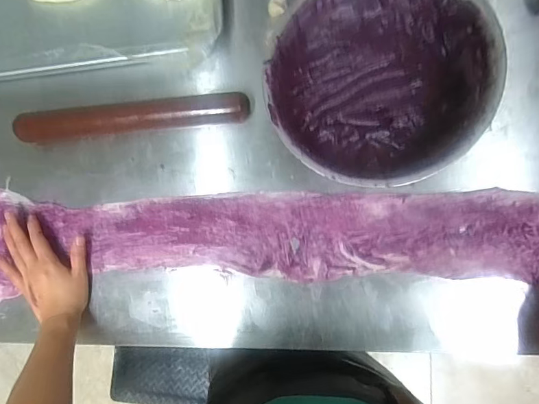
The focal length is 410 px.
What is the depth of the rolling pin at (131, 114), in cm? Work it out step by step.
Opposite edges: (12, 130), (250, 104)
Physical size ≈ 32.4 cm
Size in the image = √((250 − 12)² + (130 − 104)²) = 239 px
Depth = focal length × physical size ÷ size in the image = 410 × 32.4 ÷ 239 = 55.6 cm
